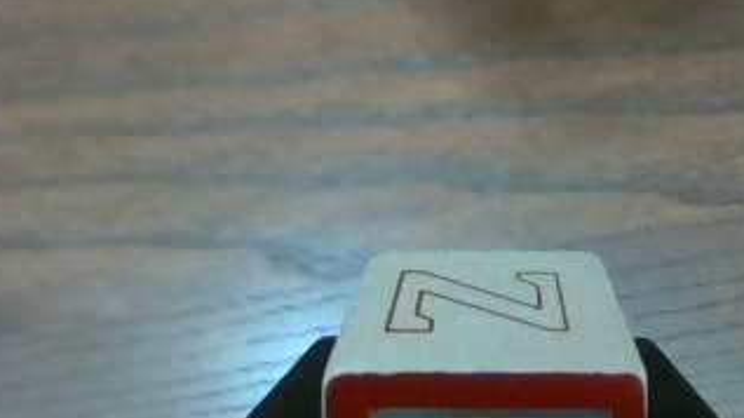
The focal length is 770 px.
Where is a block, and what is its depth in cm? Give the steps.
Position in the image: (484, 388)
Edges: (325, 390), (646, 390)
Apparent size = 646 - 325 = 321 px
Actual size ~ 3.0 cm
Depth = focal length * actual size / apparent size = 770 * 3.0 / 321 = 7.2 cm
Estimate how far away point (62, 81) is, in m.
0.174
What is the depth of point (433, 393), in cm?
7.0
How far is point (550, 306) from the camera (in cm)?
8.2
